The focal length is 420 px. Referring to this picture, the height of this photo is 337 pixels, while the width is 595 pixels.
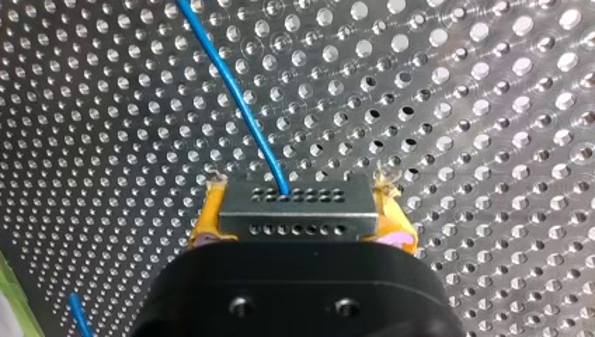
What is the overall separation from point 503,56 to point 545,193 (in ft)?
0.27

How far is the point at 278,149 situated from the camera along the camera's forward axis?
288 mm

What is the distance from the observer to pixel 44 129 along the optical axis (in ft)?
1.19

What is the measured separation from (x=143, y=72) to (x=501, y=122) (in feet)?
0.77

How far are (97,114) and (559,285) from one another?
1.146 feet

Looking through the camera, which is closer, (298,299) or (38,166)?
(298,299)

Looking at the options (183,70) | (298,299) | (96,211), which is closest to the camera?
(298,299)

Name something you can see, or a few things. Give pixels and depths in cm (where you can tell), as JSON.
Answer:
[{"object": "grey metal connector", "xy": [295, 207], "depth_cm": 11.1}, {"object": "blue cable", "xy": [235, 90]}]

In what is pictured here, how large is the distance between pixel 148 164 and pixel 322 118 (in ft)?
0.51

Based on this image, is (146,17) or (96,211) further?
(96,211)

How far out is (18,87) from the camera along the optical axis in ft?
1.16

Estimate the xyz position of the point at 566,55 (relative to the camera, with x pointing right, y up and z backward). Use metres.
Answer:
(0.131, 0.061, -0.207)

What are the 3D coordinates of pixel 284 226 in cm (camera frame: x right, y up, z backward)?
(-0.4, -1.2, -11.1)

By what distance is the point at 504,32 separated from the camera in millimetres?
211

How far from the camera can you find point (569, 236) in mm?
246

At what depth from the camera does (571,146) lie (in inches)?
8.88

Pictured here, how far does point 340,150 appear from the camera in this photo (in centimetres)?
27.3

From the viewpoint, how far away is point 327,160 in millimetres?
279
